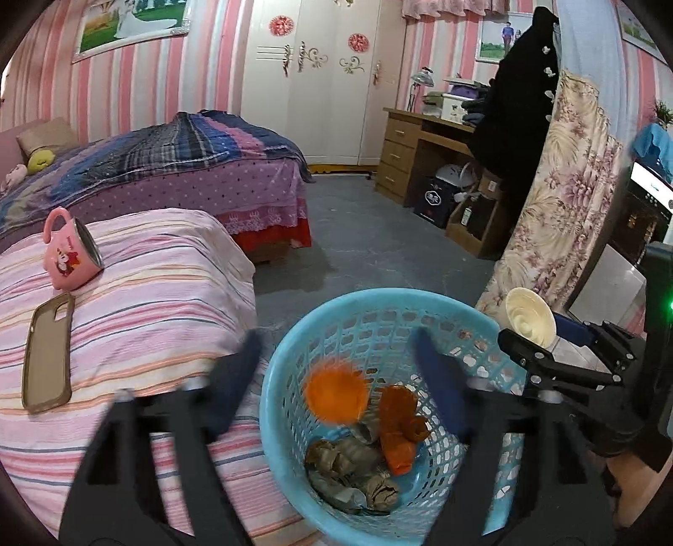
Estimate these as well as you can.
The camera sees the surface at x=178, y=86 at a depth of 171.5 cm.
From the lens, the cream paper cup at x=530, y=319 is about 17.8 cm away.
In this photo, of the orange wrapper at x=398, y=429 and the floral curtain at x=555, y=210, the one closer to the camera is the orange wrapper.
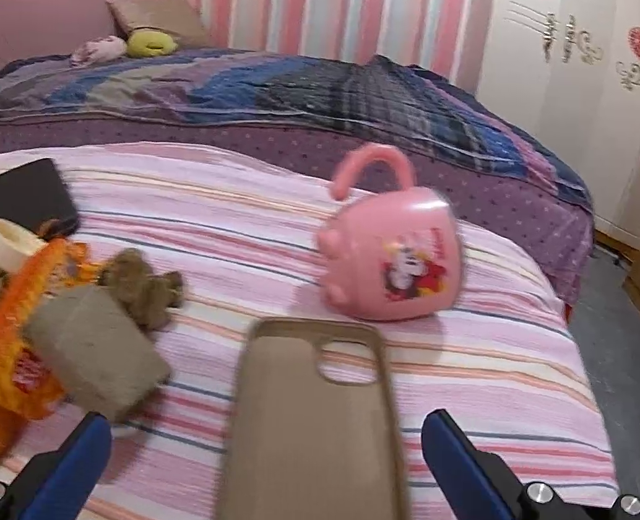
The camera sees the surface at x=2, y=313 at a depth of 12.4 cm.
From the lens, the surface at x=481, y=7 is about 188.1 cm away.
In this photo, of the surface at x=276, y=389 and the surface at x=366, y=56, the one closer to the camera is the surface at x=276, y=389.
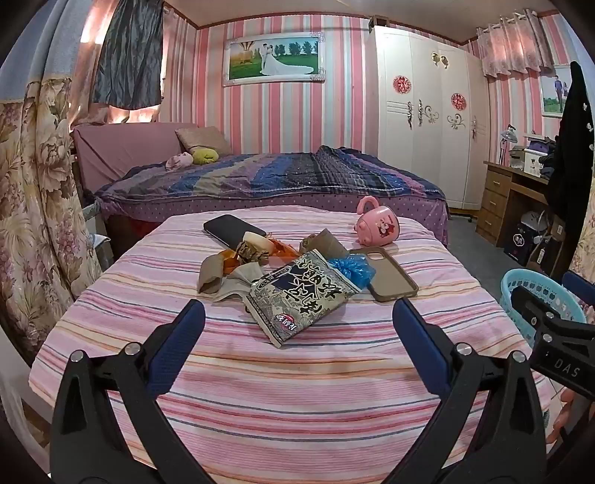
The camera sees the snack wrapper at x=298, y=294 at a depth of 26.4 cm.
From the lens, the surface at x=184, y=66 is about 212.1 cm away.
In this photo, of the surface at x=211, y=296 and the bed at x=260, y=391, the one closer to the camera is the bed at x=260, y=391.
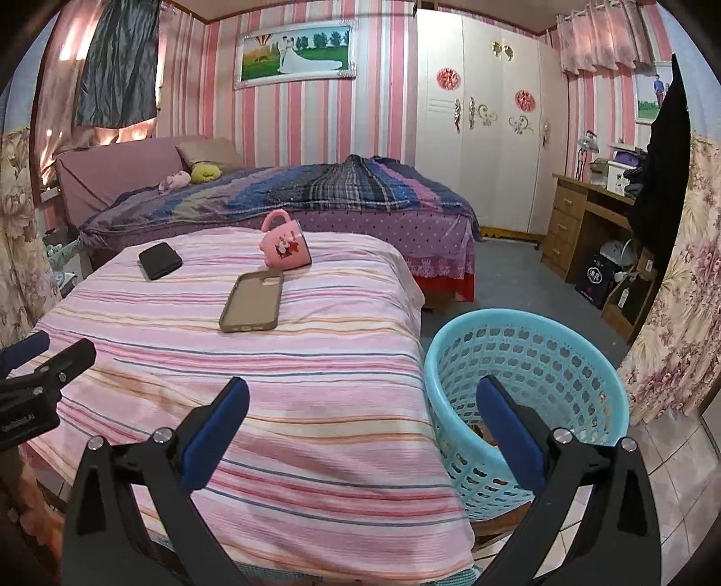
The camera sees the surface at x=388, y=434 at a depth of 19.8 cm.
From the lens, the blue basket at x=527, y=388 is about 35.5 cm away.
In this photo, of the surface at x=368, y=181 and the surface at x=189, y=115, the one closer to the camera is the surface at x=368, y=181.
